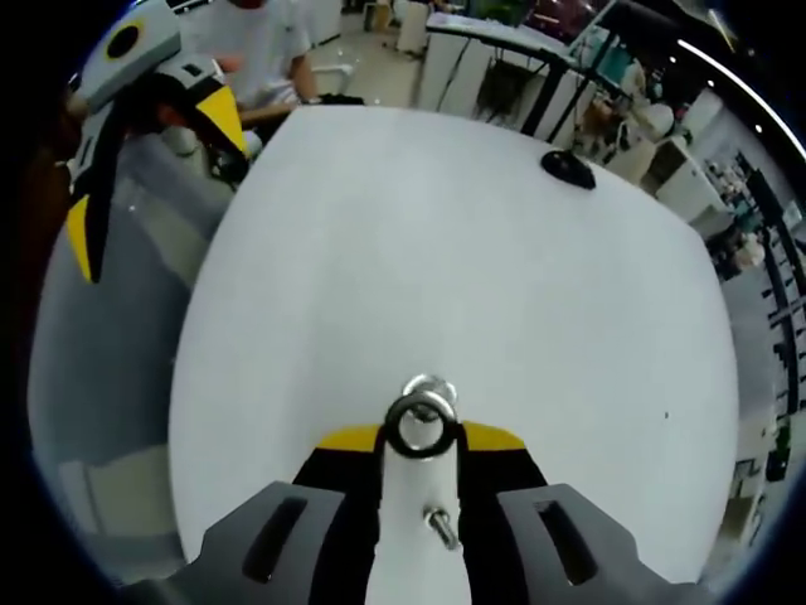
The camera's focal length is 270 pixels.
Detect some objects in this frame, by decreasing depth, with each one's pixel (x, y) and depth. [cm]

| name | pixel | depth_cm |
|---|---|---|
| black computer mouse | [564, 165] | 31.5 |
| silver metal bolt | [436, 518] | 16.1 |

